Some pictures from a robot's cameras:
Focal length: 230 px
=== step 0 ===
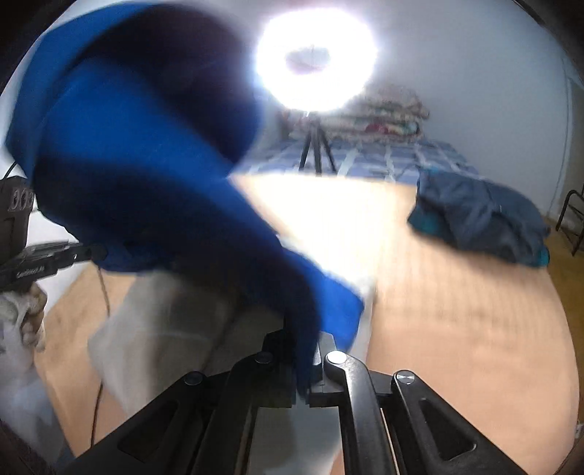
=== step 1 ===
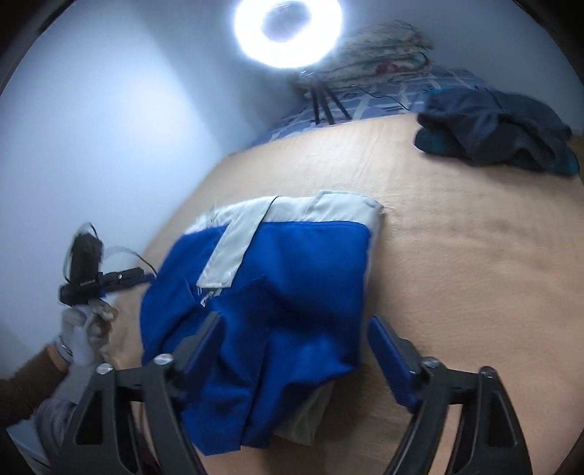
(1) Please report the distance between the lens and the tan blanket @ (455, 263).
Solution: 17.2 centimetres
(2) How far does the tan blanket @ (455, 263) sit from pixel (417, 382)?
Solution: 15.9 centimetres
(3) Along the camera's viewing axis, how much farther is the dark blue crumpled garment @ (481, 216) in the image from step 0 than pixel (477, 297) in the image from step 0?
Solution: 5.2 centimetres
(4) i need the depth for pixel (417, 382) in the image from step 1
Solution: 6.2 centimetres
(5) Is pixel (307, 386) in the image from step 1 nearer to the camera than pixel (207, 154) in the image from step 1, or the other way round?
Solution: pixel (307, 386) in the image from step 1
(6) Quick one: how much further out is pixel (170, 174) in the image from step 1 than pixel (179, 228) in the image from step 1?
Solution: 10.3 centimetres
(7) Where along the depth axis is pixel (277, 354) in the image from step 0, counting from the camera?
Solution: 8.1 centimetres
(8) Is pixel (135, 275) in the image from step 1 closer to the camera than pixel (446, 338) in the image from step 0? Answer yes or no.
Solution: no
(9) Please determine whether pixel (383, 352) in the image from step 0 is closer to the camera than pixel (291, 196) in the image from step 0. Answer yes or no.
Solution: yes
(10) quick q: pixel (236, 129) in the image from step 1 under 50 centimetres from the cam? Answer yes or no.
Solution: no
